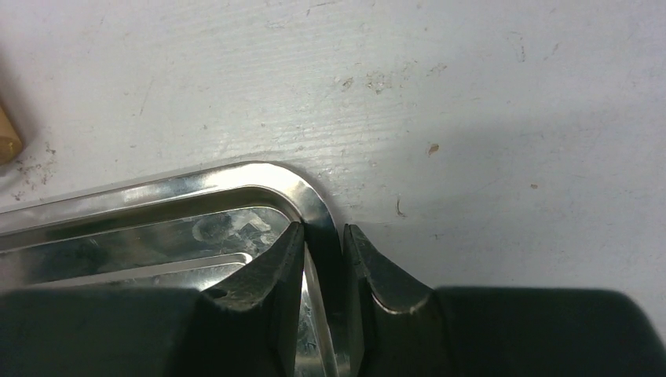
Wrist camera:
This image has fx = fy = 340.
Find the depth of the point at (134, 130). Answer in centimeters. 16.6 centimeters
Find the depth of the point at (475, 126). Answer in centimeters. 13.9 centimeters
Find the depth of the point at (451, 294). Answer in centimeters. 3.7 centimeters
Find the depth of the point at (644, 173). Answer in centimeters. 13.0 centimeters
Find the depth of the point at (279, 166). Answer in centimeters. 15.5 centimeters
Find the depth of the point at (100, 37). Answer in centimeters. 16.6 centimeters
